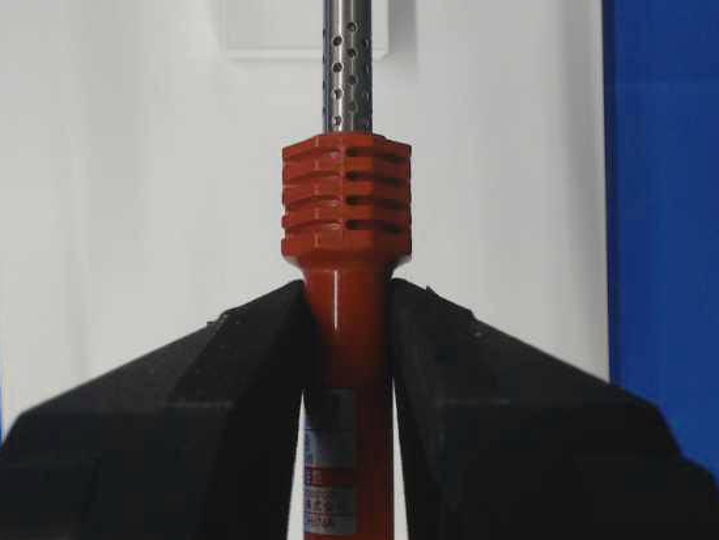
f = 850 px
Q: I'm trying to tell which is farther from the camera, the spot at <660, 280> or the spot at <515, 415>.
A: My answer is the spot at <660, 280>.
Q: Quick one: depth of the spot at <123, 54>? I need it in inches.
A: Its depth is about 11.5 in.
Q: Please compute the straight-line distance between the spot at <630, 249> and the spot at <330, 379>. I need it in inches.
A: I get 8.6 in.
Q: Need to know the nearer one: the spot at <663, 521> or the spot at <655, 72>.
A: The spot at <663, 521>, I think.
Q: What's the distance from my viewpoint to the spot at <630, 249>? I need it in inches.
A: It's 13.2 in away.
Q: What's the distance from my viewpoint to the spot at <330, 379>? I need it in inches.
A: Roughly 5.9 in.
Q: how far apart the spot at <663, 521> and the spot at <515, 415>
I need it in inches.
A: Looks like 0.6 in.
